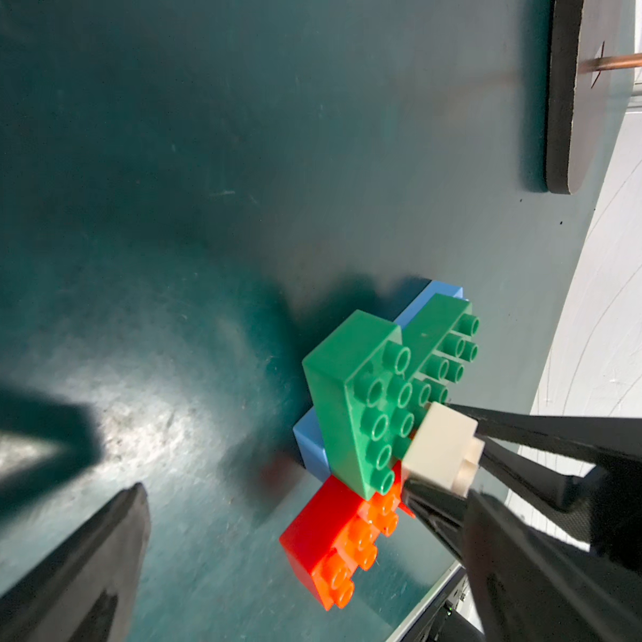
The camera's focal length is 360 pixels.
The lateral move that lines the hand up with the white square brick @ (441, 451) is 54mm right.
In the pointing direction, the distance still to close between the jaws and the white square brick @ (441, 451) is 44mm.
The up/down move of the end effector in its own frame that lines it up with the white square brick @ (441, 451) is 24mm down.
